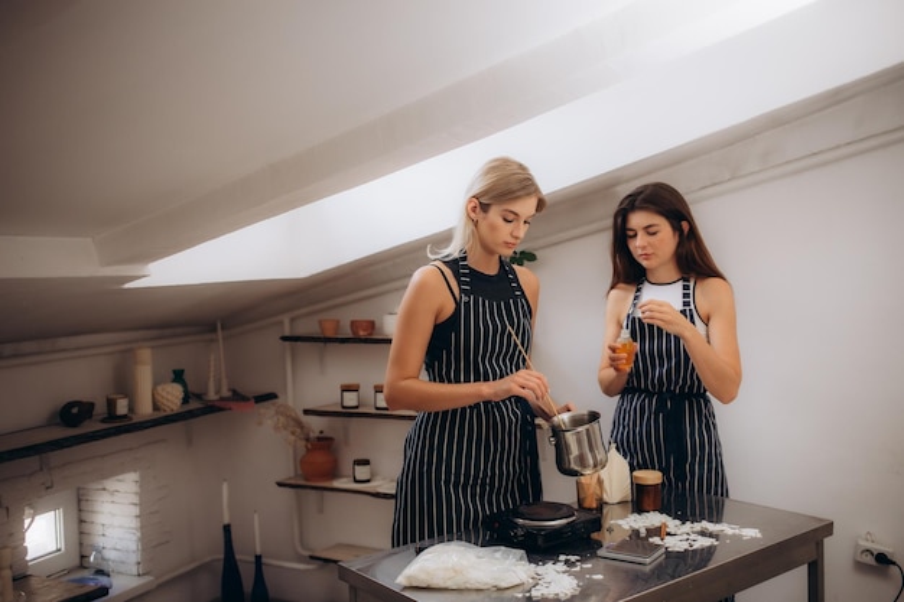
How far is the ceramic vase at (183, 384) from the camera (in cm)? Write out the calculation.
Edge pixels: (176, 368), (184, 404)
True size: about 19.8 cm
Size in the image = sqrt((184 - 176)^2 + (404 - 368)^2) = 37 px
Focal length: about 810 px
Depth = focal length * true size / size in the image = 810 * 19.8 / 37 = 433.5 cm
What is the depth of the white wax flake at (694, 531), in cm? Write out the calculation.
Edge pixels: (622, 518), (757, 538)
True size: about 34.8 cm
Size in the image = sqrt((757 - 622)^2 + (538 - 518)^2) = 136 px
Depth = focal length * true size / size in the image = 810 * 34.8 / 136 = 207.3 cm
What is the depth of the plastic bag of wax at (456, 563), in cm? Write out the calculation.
Edge pixels: (397, 576), (534, 575)
True size: about 29.8 cm
Size in the image = sqrt((534 - 397)^2 + (576 - 575)^2) = 137 px
Depth = focal length * true size / size in the image = 810 * 29.8 / 137 = 176.2 cm
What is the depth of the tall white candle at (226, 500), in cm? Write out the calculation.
Edge pixels: (224, 480), (226, 524)
True size: about 23.5 cm
Size in the image = sqrt((226 - 224)^2 + (524 - 480)^2) = 44 px
Depth = focal length * true size / size in the image = 810 * 23.5 / 44 = 432.6 cm
